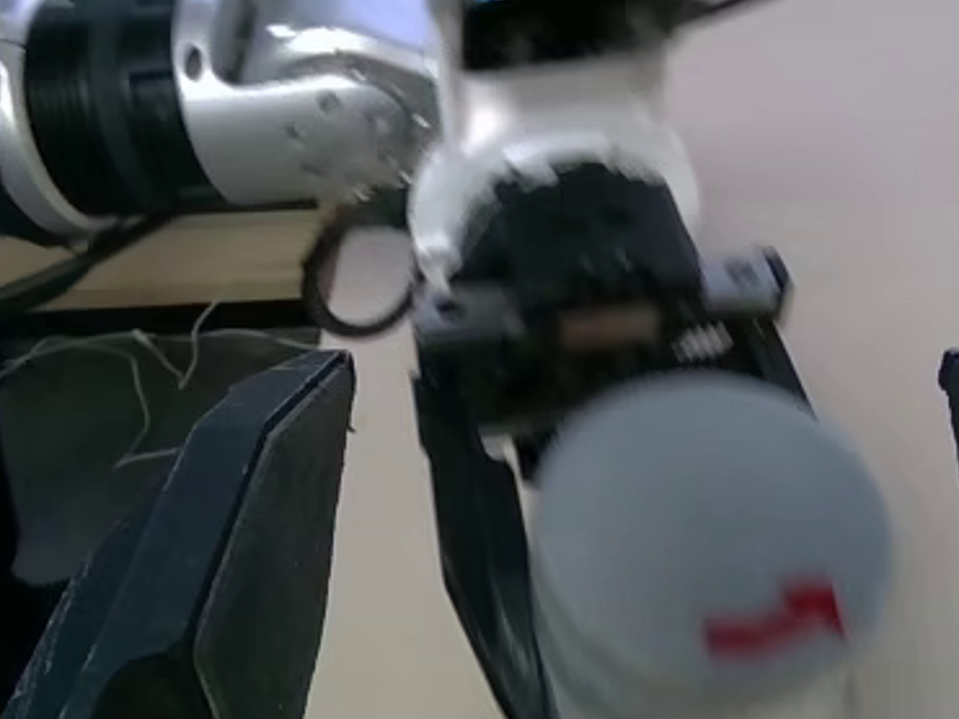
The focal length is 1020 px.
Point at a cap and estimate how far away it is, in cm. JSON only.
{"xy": [712, 523], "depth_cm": 14.1}
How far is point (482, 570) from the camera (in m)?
0.18
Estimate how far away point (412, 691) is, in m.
0.29
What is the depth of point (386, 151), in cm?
26.9
